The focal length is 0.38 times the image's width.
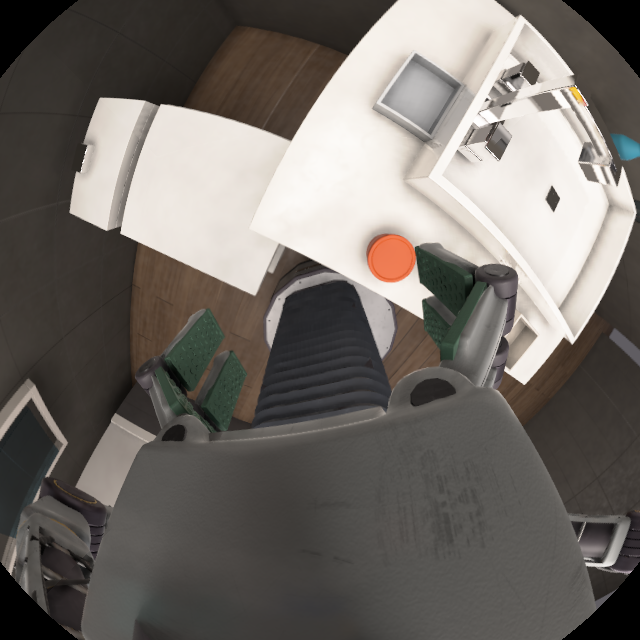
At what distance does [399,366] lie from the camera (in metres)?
1.466

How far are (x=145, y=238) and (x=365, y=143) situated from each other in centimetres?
55.8

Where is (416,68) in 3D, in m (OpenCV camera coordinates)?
(0.156, -0.406, 0.213)

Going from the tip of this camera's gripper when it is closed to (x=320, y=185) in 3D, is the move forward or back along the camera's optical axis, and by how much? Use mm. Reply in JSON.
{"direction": "forward", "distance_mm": 202}

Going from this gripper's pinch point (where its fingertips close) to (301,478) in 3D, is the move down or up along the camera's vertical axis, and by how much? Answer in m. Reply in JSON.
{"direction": "down", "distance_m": 0.024}

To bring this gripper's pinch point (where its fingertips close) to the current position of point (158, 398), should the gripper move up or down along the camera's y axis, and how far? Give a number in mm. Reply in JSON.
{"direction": "down", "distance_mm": 29}

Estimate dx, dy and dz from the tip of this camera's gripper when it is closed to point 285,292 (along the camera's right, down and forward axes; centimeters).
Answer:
(-13.5, -10.7, 81.0)

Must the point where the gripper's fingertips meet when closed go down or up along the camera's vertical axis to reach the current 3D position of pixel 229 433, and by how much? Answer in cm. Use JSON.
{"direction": "down", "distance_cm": 2.6}

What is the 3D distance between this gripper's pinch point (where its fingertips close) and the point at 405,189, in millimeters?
320

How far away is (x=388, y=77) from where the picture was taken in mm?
232

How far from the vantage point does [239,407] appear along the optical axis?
166.4 cm

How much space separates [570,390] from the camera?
1.618m

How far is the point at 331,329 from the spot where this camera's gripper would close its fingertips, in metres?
0.497

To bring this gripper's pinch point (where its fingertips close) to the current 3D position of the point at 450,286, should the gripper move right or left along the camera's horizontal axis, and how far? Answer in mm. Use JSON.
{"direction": "right", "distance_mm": 50}

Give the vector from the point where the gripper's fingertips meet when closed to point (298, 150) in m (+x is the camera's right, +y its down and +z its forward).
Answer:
(-0.032, -0.256, 0.174)

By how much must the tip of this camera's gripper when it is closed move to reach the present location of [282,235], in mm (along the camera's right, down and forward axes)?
(-60, -135, 241)

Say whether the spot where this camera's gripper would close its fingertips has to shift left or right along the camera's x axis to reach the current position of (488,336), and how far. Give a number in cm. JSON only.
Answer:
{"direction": "right", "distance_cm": 4.2}

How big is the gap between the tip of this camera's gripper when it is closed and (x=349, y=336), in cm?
46.5

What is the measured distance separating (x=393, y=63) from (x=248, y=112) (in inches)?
34.57

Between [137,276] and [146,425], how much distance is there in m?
0.996
